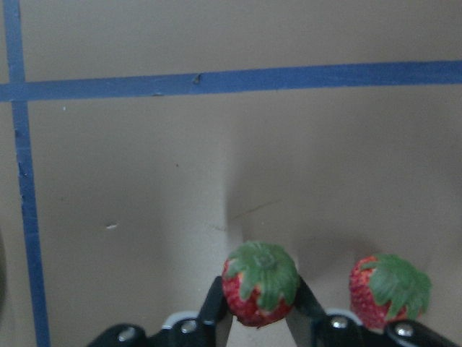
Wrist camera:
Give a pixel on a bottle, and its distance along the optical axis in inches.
No bottle in view
